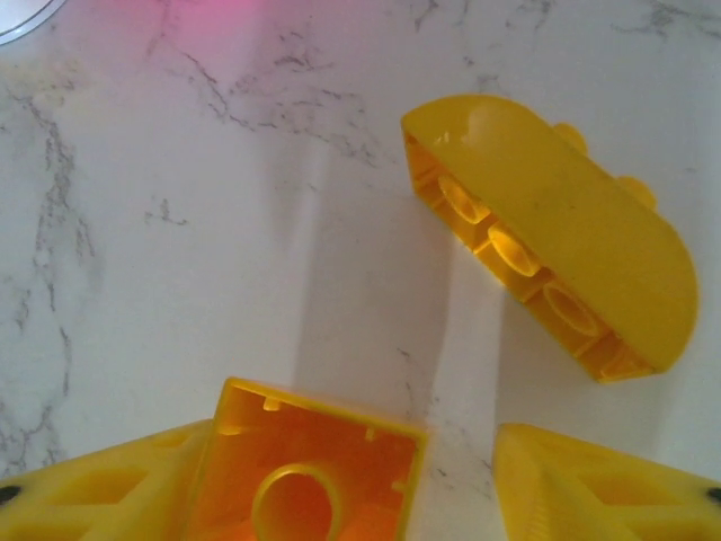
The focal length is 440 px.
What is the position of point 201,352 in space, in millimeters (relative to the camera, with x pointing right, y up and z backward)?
(-42, -21, -117)

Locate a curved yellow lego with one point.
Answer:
(551, 283)

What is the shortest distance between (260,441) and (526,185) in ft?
0.205

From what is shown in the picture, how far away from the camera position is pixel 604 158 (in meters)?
0.109

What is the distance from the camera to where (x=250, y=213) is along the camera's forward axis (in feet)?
0.414

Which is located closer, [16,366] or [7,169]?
[16,366]

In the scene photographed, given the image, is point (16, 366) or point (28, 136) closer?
point (16, 366)

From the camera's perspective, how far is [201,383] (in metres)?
0.114

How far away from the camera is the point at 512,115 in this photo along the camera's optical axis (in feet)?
0.273

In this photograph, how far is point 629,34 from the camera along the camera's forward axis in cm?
11.8

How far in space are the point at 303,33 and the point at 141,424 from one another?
0.413ft

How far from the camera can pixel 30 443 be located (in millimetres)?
119

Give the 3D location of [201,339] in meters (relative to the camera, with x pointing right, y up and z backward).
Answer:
(-0.042, -0.017, -0.118)

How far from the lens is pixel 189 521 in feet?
0.217

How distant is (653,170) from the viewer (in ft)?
0.347

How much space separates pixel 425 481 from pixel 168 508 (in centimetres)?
5.4

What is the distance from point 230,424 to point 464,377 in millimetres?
55

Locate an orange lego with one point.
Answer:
[282, 495]
